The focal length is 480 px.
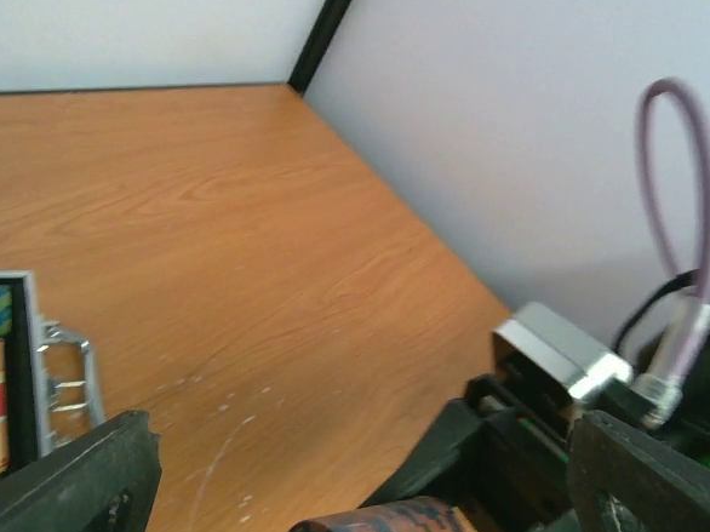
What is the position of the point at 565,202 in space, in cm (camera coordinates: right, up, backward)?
(31.3, 9.4, -70.2)

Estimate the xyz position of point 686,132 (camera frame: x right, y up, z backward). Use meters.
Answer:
(0.418, 0.168, -0.590)

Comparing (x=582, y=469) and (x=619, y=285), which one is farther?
(x=619, y=285)

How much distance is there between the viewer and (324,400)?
0.466 meters

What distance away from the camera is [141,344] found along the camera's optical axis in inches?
16.15

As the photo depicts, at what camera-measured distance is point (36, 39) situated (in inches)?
20.45

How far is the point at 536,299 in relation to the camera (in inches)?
30.35

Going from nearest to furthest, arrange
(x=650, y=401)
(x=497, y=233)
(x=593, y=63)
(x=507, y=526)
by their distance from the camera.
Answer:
1. (x=650, y=401)
2. (x=507, y=526)
3. (x=593, y=63)
4. (x=497, y=233)

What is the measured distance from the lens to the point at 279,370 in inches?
18.21

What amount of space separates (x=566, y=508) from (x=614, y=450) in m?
0.136

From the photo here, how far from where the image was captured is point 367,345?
21.31 inches

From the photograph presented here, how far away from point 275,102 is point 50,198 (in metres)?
0.425

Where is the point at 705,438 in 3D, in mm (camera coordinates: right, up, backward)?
(168, -82, -223)

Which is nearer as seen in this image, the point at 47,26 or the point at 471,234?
the point at 47,26

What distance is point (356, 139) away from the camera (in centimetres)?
87.9

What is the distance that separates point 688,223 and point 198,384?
0.632 metres

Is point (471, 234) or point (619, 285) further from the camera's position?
point (471, 234)

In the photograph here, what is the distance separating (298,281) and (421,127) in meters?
0.392

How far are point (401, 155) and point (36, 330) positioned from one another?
2.066 feet

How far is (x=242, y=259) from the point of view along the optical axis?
0.531 m

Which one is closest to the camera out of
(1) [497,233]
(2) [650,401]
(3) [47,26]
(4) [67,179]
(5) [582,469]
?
(5) [582,469]

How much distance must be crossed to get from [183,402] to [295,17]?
0.652 meters

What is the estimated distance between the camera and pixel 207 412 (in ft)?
1.315
